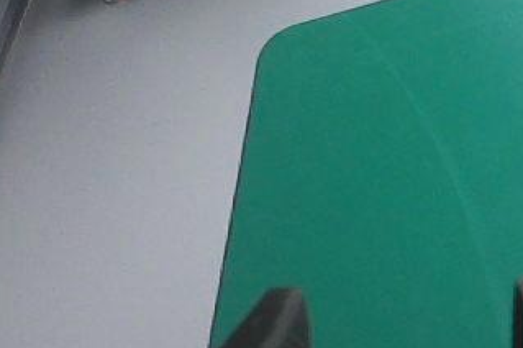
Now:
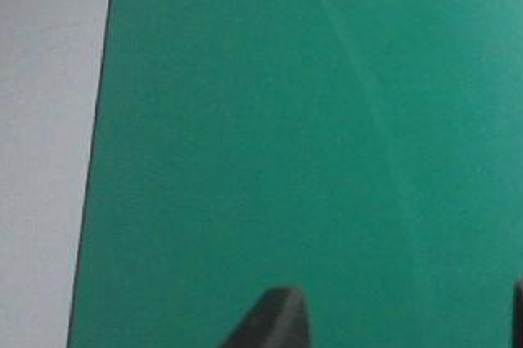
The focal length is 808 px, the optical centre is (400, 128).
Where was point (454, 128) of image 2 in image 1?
out of view
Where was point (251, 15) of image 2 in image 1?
[369, 142]
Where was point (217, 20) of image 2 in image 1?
[339, 144]
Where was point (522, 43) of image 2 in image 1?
out of view
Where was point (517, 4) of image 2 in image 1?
out of view
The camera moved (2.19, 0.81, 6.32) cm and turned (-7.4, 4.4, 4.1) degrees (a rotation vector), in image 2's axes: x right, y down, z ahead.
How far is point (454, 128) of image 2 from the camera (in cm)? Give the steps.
Same point in image 1: out of view, so can't triangulate
Depth ~ 38.2 cm
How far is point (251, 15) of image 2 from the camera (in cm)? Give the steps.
Same point in image 1: (369, 142)
Lens distortion: small
Corrected for the turn = (369, 142) rotated by (7.4, -4.4, -4.1) degrees = (303, 42)
Shift in x = 303 - 251 = 52 px
Pixels from centre = 303 - 400 = -97 px
Depth = (focal length * move right - pixels from centre * move ahead) / shift = (808 * 2.19 - (-97) * 6.32) / 52 = (1769.52 - (-613.04)) / 52 = 2382.56 / 52 = 45.8 cm
